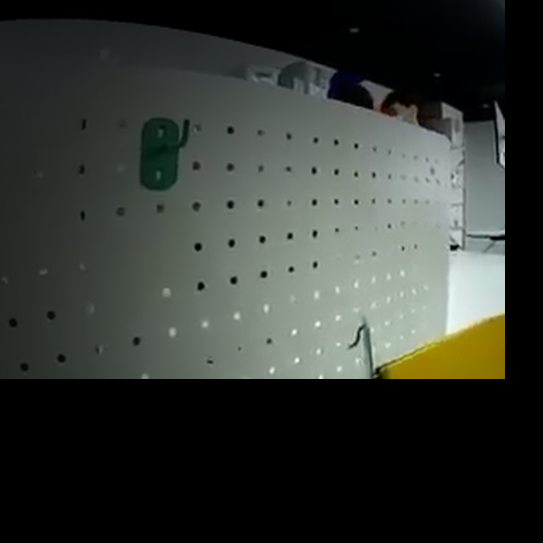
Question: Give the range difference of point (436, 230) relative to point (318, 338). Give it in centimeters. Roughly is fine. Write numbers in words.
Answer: Eleven centimetres

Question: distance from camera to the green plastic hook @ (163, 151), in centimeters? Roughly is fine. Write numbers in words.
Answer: Twenty-three centimetres

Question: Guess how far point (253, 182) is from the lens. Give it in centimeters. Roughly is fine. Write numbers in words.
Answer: Twenty-six centimetres

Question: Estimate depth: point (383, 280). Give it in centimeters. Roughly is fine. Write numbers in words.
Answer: Thirty-four centimetres

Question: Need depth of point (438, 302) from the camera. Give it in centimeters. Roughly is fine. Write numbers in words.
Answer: Forty-one centimetres

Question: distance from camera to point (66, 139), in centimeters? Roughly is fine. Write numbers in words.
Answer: Nineteen centimetres

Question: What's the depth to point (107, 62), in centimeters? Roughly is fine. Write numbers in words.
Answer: Twenty-one centimetres

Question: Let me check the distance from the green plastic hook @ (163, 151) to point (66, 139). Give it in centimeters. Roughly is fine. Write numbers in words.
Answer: Six centimetres

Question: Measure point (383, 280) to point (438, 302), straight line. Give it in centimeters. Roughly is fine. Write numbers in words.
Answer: Thirteen centimetres

